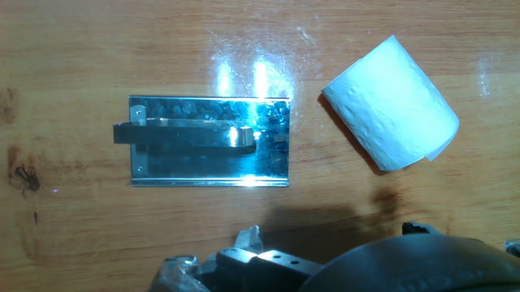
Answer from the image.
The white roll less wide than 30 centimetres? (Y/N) Y
